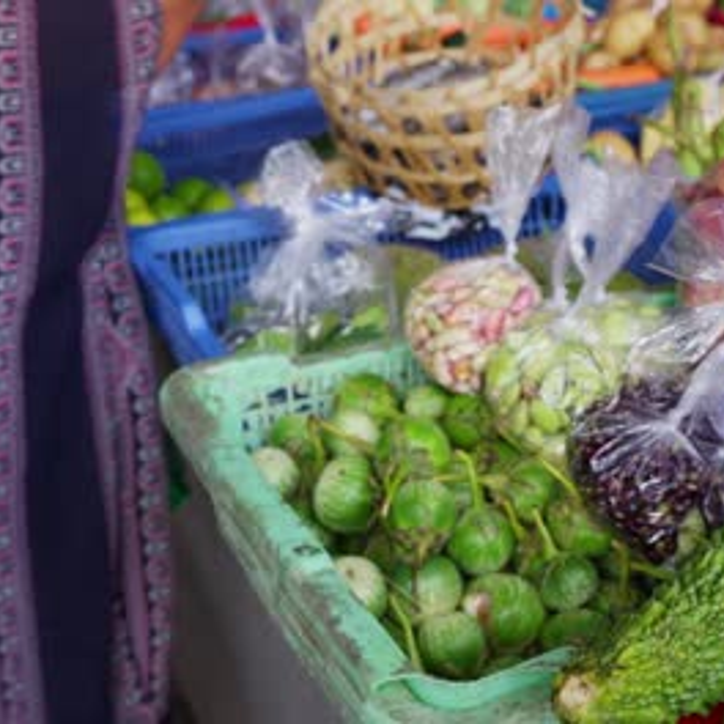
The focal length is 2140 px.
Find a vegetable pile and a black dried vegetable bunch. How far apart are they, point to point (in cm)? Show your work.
Vegetable pile: at (451, 527), depth ≈ 127.1 cm
Black dried vegetable bunch: at (656, 470), depth ≈ 125.6 cm
Offset across the image ≈ 12.6 cm
Depth offset = 127.1 - 125.6 = 1.5 cm
Straight-line distance = √(offset across the image² + depth offset²) = √(12.6² + 1.5²) = 12.7 cm
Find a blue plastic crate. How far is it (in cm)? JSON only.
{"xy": [245, 237], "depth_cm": 189.3}
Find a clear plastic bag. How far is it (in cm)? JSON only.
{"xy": [697, 393], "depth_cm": 129.3}
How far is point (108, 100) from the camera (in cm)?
140.7
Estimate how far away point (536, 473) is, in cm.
131.8
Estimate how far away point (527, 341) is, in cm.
137.6
